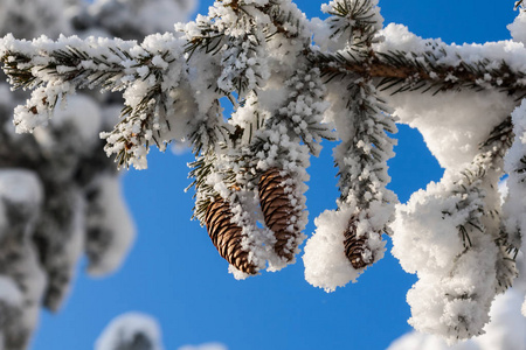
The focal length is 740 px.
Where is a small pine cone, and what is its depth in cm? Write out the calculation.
Pixel: (277, 211)
Edge pixels: (269, 169), (288, 260)
Apparent span = √((288 − 269)² + (260 − 169)²) = 93 px
Physical span ≈ 7.5 cm
Depth = focal length × physical span / apparent span = 740 × 7.5 / 93 = 59.7 cm
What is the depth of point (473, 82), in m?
0.73
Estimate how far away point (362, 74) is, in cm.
71.3
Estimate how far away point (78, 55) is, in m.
0.62
